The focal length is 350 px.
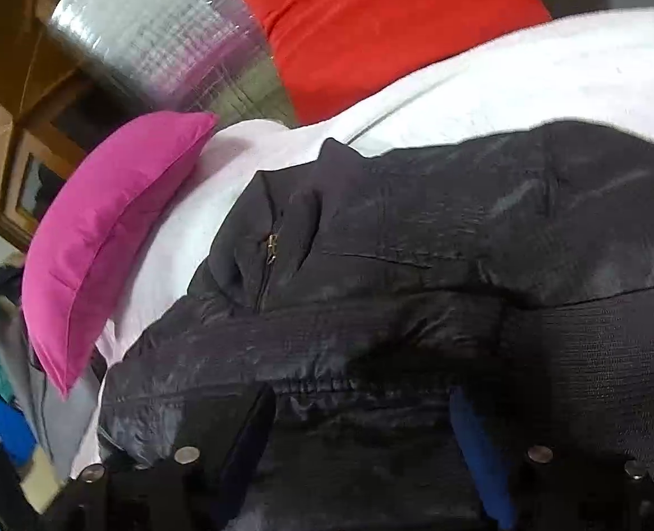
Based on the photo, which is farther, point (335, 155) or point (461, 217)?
point (335, 155)

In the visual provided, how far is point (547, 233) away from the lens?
119mm

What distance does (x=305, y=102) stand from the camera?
43.5 centimetres

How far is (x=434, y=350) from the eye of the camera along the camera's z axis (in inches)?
4.83

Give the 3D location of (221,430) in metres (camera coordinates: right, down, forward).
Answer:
(-0.029, 0.044, 0.083)

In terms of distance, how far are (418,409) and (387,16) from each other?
1.436ft

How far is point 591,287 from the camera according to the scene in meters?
0.096

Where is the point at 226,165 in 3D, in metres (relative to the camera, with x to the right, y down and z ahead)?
(-0.114, -0.113, 0.369)

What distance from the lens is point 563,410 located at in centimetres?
8.4

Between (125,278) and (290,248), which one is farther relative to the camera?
(125,278)

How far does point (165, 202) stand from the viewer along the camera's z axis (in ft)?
1.123

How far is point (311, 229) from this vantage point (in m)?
0.242

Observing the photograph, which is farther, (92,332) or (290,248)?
(92,332)

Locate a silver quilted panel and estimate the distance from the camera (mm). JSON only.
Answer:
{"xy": [147, 30], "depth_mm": 532}

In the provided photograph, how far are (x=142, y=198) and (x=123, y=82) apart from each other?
1.876 ft

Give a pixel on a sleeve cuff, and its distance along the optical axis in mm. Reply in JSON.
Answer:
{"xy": [309, 382], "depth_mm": 137}

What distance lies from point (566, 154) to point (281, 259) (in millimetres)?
190

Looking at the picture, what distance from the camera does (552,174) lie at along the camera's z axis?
130mm

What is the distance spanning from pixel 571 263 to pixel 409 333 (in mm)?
70
